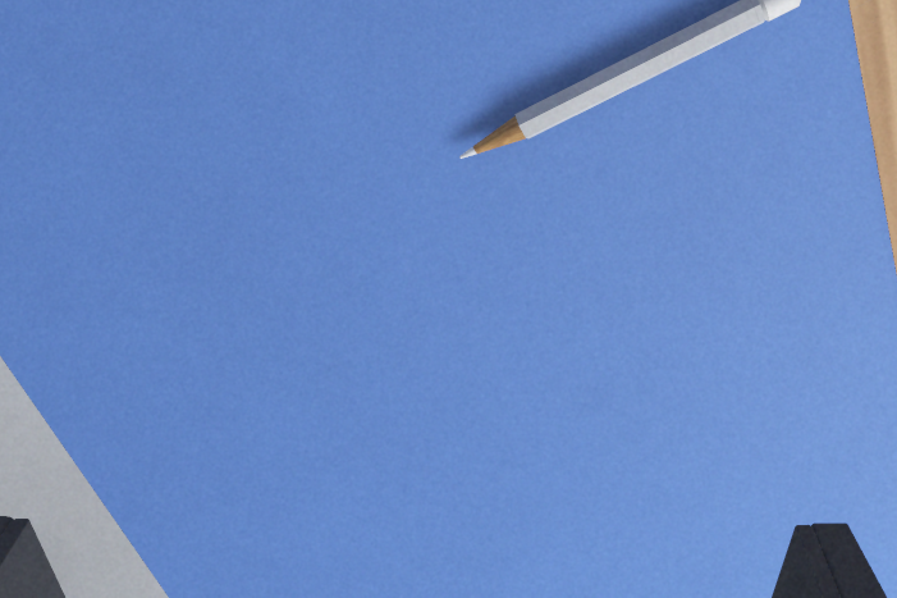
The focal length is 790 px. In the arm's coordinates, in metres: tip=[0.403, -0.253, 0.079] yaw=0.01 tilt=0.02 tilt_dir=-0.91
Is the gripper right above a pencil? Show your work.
Pencil: at (645, 64)
Where the gripper would land: (460, 127)
Gap right in the picture ~ 0.051 m
Gap up in the picture ~ 0.022 m
Picture right, in the arm's axes = (cos(yaw), sin(yaw)) = (cos(0.01), sin(0.01)) = (1.000, 0.010)
Picture up, in the arm's axes = (-sin(yaw), cos(yaw)) = (-0.010, 1.000)
Move = gap right * picture right + gap up * picture up = 0.051 * (1.000, 0.010) + 0.022 * (-0.010, 1.000) = (0.051, 0.023) m
Target = tip + move = (0.403, -0.253) + (0.051, 0.023) = (0.454, -0.230) m
Length of the move = sqrt(0.051**2 + 0.023**2) = 0.056 m
Lined up (within 0.02 m)? 0.056 >= 0.02, so no
